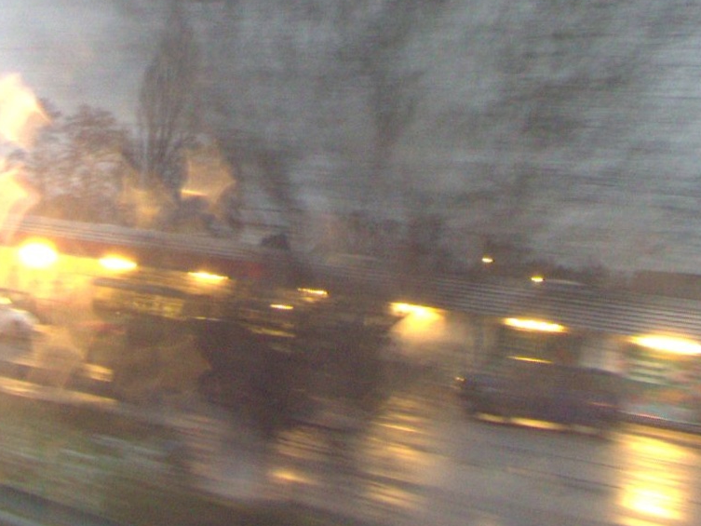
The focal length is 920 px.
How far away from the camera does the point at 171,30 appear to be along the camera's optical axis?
4.30 meters

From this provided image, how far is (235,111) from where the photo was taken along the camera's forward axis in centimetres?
489

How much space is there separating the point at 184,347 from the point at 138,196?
4079 mm

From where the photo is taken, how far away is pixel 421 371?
5902 mm

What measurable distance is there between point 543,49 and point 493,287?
1190 mm

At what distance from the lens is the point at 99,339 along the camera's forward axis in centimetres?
867

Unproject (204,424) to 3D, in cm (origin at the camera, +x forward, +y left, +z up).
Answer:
(977, 158, -166)

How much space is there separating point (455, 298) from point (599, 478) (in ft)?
50.5

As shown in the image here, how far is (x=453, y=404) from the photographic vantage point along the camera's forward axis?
18.9 ft

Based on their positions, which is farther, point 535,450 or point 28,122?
point 535,450

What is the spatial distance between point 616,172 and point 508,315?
0.88 metres

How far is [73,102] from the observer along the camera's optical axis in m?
5.06

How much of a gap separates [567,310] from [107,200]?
2607 millimetres

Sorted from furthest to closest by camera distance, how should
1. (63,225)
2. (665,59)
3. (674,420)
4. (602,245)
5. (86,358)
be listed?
1. (63,225)
2. (674,420)
3. (86,358)
4. (665,59)
5. (602,245)

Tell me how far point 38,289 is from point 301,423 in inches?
1554

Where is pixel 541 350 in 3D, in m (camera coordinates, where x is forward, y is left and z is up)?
(5.51, -1.08, -0.48)

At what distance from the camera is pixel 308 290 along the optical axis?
553cm

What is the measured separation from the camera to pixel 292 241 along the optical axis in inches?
209

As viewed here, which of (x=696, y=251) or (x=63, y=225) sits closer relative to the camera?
(x=696, y=251)

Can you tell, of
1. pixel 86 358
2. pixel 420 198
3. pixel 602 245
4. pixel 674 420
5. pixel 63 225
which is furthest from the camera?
pixel 63 225

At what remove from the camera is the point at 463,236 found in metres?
5.37

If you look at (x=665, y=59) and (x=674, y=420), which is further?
(x=674, y=420)

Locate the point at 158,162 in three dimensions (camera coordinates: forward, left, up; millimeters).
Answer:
(5593, 1194, 603)
